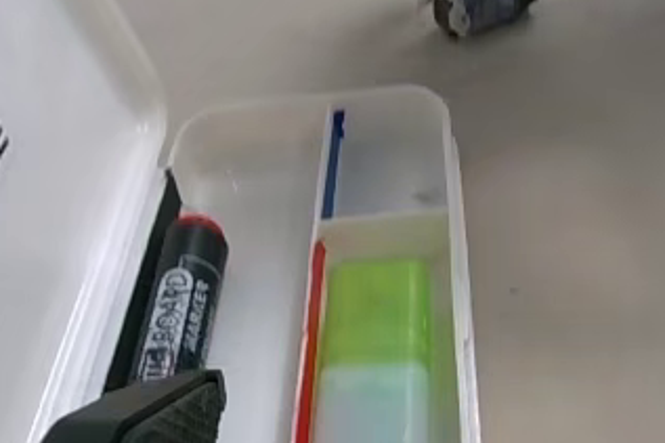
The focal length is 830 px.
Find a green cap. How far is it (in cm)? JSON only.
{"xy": [374, 322], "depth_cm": 19.7}
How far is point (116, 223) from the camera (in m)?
0.219
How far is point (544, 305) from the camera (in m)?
0.213
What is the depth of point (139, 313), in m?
0.205
